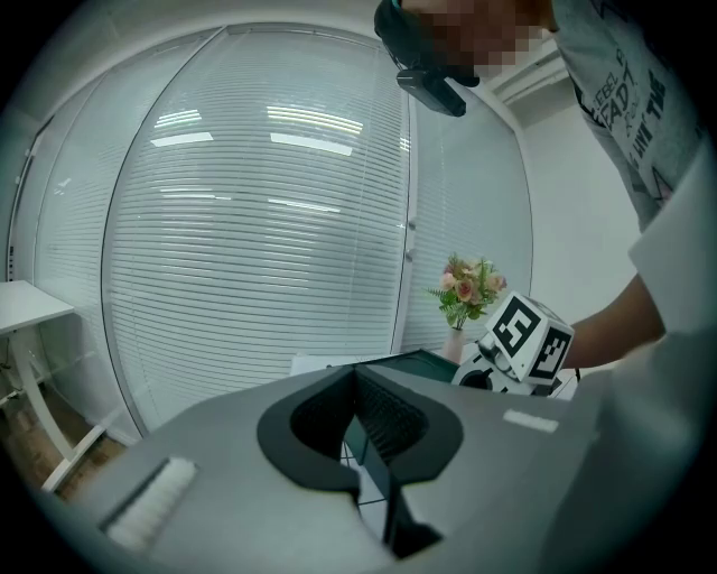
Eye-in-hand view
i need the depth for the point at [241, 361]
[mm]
427 millimetres
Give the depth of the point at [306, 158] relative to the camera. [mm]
437 millimetres
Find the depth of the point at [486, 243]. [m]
0.690 metres
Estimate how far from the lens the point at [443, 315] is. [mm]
631 millimetres
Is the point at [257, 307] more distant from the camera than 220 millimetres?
yes
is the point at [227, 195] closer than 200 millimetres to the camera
no
